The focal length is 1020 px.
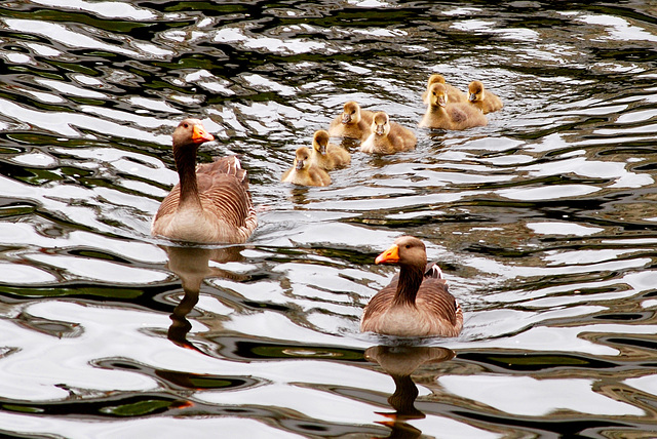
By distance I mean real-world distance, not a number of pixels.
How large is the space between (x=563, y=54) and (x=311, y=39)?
4.42 m

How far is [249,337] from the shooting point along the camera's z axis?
8.27 meters

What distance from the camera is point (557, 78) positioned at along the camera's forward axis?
54.8 feet

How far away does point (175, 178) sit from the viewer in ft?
41.0

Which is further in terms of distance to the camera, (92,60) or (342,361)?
(92,60)

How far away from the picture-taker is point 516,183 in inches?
487

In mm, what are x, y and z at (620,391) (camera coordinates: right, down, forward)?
(2166, 1275, 7562)

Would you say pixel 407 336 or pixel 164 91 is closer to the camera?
pixel 407 336

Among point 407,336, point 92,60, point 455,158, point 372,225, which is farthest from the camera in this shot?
point 92,60

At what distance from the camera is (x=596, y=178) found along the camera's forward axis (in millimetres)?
12555

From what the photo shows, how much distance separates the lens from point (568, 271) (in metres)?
9.63

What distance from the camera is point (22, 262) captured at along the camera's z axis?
9594mm

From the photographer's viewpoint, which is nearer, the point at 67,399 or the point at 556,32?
the point at 67,399

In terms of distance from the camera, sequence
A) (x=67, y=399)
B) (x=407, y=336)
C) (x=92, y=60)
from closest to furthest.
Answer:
(x=67, y=399)
(x=407, y=336)
(x=92, y=60)

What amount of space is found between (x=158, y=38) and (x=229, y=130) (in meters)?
3.96

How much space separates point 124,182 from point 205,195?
1.28m

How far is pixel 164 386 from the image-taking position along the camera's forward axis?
7.44 m

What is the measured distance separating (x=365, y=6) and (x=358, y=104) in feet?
15.5

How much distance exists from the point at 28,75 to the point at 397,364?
952 centimetres

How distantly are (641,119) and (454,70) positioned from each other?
3689 millimetres

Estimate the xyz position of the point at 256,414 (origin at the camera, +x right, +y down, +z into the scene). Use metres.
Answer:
(-0.50, 1.36, 7.09)

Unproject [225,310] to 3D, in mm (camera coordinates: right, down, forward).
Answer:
(-896, 789, 8859)

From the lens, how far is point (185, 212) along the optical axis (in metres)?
10.6
